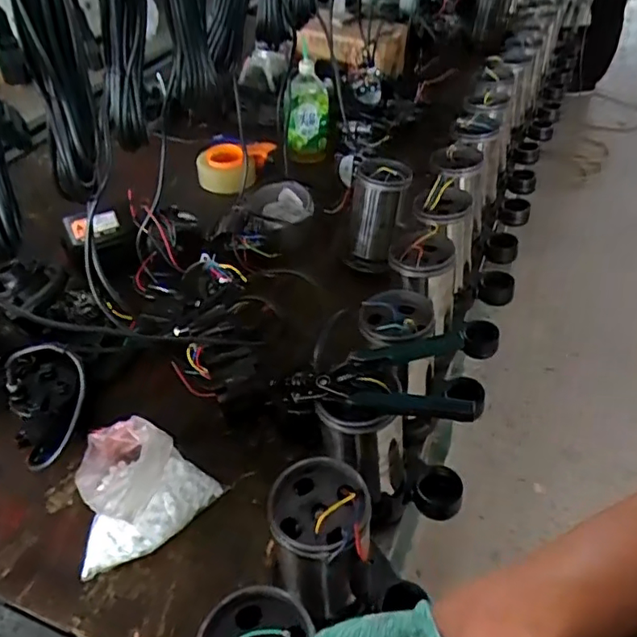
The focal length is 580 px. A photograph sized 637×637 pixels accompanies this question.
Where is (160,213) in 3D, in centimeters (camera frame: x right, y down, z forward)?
(-26.0, -17.3, 95.3)

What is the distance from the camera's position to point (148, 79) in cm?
139.1

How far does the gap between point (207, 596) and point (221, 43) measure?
0.735 metres

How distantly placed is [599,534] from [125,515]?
1.452 ft

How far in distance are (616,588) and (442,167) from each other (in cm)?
68.6

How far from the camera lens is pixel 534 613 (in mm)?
318

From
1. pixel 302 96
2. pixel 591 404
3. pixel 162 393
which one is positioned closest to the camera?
pixel 162 393

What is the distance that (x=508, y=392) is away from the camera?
1.744m

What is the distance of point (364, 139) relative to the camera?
3.929 ft

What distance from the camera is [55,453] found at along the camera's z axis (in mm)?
712

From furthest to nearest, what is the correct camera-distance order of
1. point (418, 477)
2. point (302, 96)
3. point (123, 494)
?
point (302, 96)
point (418, 477)
point (123, 494)

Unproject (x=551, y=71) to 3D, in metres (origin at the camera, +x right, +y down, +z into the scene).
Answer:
(0.602, -0.637, 1.492)

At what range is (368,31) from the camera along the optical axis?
131.9cm

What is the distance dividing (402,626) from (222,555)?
0.379 meters

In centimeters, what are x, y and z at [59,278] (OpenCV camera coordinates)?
(-40.8, -6.3, 91.1)

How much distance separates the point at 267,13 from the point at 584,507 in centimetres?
142.0

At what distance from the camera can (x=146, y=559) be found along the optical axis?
651 millimetres

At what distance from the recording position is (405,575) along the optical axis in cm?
143.0

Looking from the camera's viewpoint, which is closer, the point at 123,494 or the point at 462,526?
the point at 123,494

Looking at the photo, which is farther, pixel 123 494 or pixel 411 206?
pixel 411 206

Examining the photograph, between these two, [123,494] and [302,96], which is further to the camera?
[302,96]

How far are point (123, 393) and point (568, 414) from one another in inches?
53.99

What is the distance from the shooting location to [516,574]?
0.343m
